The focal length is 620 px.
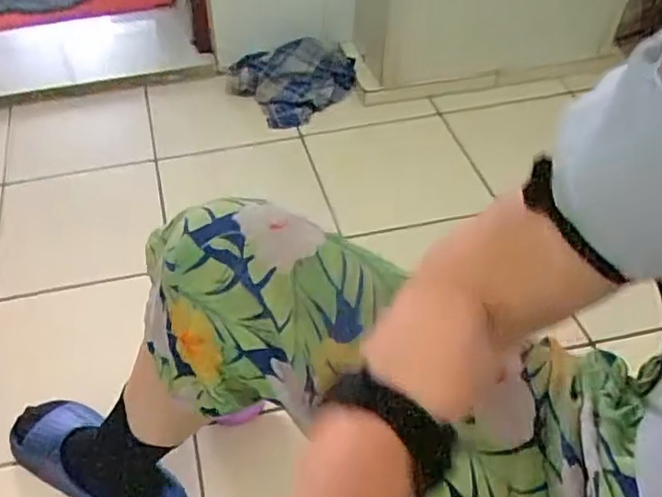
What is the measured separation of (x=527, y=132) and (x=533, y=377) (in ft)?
3.375

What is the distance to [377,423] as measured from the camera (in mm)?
270

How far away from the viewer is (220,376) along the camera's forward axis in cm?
50.1

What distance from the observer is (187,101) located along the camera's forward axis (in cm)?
121.0

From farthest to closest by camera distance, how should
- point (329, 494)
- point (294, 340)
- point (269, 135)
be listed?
point (269, 135), point (294, 340), point (329, 494)

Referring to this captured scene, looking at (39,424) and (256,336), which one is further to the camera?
(39,424)

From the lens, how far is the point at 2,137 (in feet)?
3.948

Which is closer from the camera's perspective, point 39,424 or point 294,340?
point 294,340

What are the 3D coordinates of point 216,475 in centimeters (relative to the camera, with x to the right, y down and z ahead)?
(-14.5, 28.8, 76.3)

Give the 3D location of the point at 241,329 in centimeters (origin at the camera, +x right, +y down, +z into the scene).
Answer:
(-6.8, 6.1, 45.9)

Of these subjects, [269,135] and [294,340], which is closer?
[294,340]

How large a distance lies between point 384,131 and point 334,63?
0.561ft

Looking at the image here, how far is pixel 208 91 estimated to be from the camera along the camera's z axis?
1225 millimetres

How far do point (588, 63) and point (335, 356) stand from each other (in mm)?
1058

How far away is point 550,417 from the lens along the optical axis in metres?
0.431

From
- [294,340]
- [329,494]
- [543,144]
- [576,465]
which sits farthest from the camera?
[543,144]

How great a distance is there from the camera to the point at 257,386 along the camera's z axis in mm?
496

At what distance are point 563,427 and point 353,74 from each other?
100.1 cm

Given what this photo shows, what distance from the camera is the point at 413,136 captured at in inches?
51.48

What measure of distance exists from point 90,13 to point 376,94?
73.4 cm

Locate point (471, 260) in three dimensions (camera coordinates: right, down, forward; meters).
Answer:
(0.068, 0.006, 0.312)

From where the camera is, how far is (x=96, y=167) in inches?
47.76

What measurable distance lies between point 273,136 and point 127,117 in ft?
0.933
